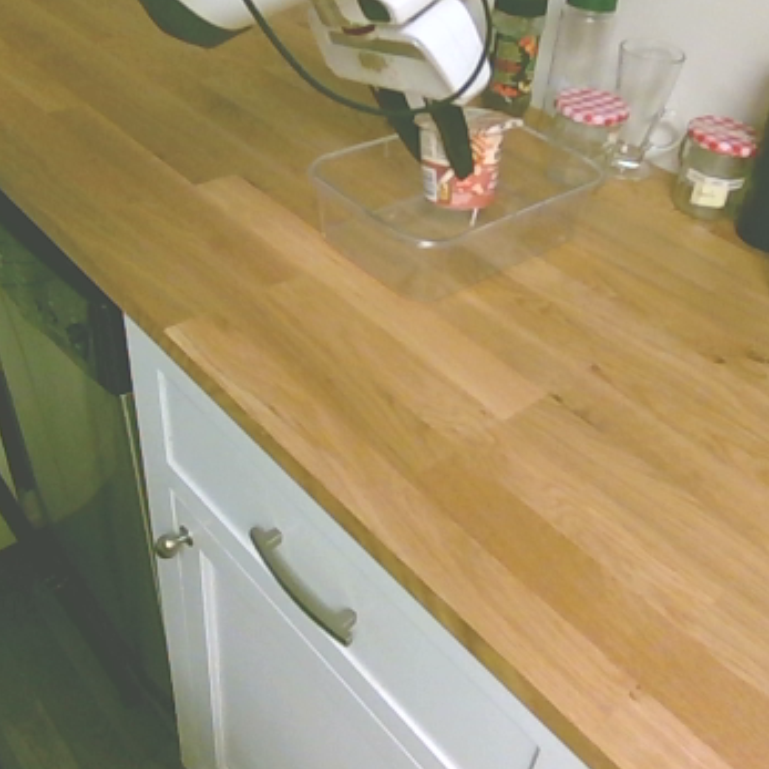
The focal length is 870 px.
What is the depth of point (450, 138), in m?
0.758
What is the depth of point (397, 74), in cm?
72.8
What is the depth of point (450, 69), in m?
0.661
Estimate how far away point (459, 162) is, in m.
0.781
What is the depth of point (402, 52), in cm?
69.6
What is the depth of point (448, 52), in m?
0.656
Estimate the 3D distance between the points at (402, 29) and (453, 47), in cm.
4.0
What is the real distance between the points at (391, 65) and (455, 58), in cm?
8.4
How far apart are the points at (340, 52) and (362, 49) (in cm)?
4.2
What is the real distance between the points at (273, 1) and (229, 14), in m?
0.031
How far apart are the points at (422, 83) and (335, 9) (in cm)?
8.8
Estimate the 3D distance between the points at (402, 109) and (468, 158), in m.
0.078
